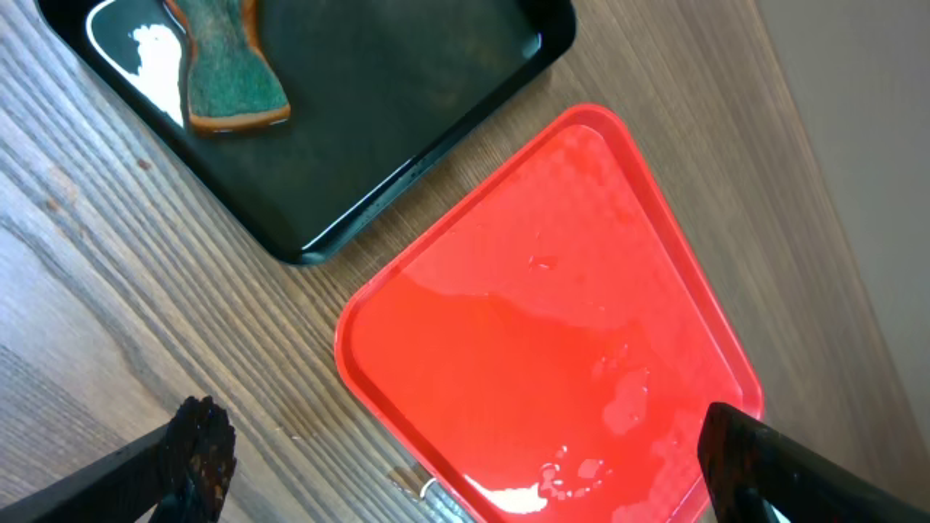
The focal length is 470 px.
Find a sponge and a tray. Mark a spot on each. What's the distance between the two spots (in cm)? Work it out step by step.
Sponge: pixel (237, 99), depth ≈ 25.4 cm
Tray: pixel (541, 356), depth ≈ 38.9 cm
Gap across the image ≈ 24.9 cm
Depth gap = 38.9 − 25.4 = 13.5 cm
Distance = √(gap across the image² + depth gap²) = √(24.9² + 13.5²) = 28.3 cm
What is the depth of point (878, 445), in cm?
64.1
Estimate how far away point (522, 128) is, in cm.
36.8
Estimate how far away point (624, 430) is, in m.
0.43
